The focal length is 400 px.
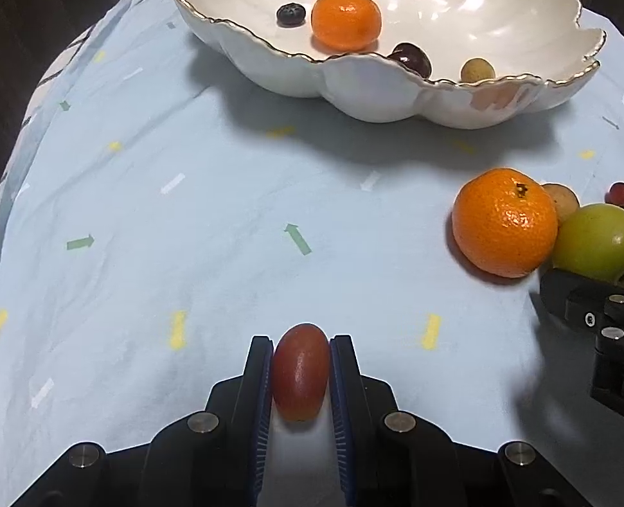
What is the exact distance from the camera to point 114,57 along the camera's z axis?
0.240 metres

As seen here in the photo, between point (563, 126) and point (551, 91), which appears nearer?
point (551, 91)

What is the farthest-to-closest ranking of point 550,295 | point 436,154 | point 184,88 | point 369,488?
point 184,88 → point 436,154 → point 550,295 → point 369,488

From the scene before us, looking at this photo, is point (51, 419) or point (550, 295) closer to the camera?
point (51, 419)

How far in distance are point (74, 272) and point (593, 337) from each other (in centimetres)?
23.4

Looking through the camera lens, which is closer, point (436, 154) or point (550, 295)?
point (550, 295)

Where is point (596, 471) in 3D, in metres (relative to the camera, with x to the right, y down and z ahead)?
(0.117, 0.089, 0.111)

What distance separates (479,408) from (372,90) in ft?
0.421

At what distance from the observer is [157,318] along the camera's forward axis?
0.145m

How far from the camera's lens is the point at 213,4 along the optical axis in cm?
21.3

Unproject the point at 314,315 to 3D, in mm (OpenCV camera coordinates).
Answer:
(1, 23, 148)

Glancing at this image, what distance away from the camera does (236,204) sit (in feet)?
0.572

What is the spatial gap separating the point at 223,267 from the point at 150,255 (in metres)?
0.034

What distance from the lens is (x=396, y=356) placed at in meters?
0.141

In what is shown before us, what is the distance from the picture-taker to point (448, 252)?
0.165m

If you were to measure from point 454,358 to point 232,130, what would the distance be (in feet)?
0.504

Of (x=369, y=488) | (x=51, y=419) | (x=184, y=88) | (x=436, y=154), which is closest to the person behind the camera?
(x=369, y=488)

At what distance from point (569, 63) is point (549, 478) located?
234 millimetres

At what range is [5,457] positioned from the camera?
107 mm

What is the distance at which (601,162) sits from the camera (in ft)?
0.652

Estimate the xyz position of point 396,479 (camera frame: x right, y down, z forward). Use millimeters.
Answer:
(16, 43, 65)

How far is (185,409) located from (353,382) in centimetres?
6.9

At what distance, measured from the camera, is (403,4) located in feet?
0.924
